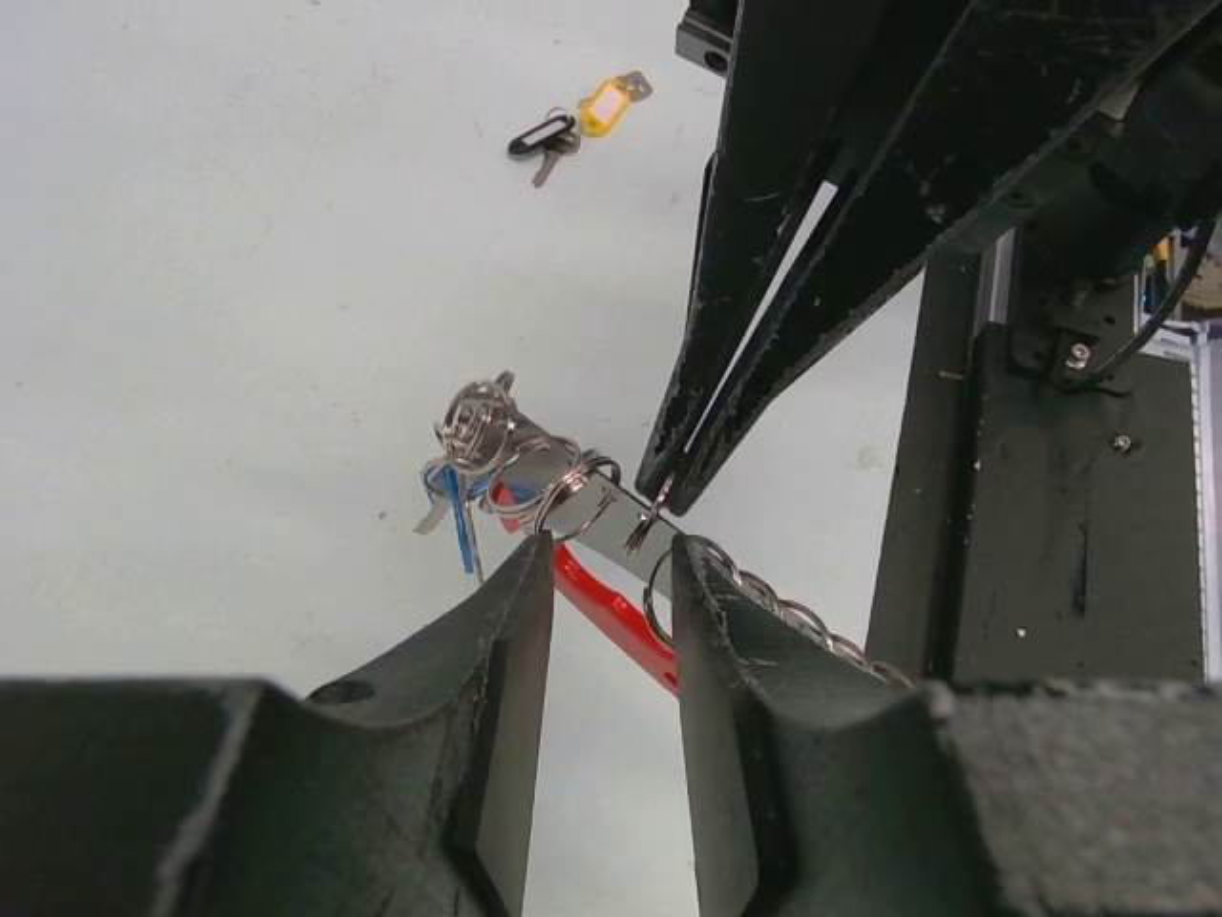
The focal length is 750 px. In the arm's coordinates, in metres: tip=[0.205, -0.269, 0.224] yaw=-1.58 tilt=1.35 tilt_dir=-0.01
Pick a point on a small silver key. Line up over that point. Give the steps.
Small silver key: at (562, 144)
Where the gripper would land: (600, 713)
Error right in the image ≈ -0.028 m
Error up in the image ≈ 0.358 m
Image right, in the arm's axes = (cos(yaw), sin(yaw)) = (cos(-1.58), sin(-1.58)) = (-0.009, -1.000)
Image up, in the arm's axes = (-sin(yaw), cos(yaw)) = (1.000, -0.009)
Move = error right * image right + error up * image up = -0.028 * (-0.009, -1.000) + 0.358 * (1.000, -0.009) = (0.358, 0.025) m
Target = tip + move = (0.205, -0.269) + (0.358, 0.025) = (0.563, -0.244) m
Distance to move = sqrt(0.358^2 + 0.025^2) = 0.359 m
Lined up before moving (within 0.02 m)? 0.359 >= 0.02, so no
